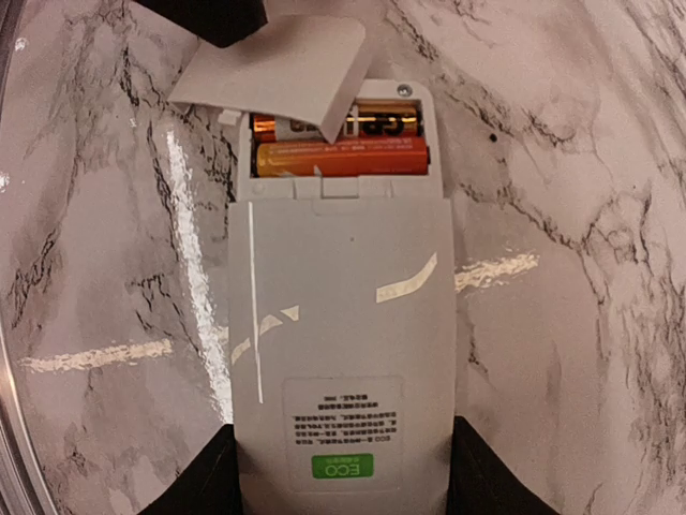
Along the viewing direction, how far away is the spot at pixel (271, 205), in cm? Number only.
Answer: 8.5
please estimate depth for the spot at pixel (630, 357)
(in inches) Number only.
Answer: 3.8
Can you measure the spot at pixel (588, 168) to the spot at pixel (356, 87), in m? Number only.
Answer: 0.085
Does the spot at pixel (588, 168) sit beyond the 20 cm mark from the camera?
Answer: No.
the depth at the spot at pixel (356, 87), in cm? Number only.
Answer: 8.7
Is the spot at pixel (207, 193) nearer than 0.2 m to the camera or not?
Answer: Yes.
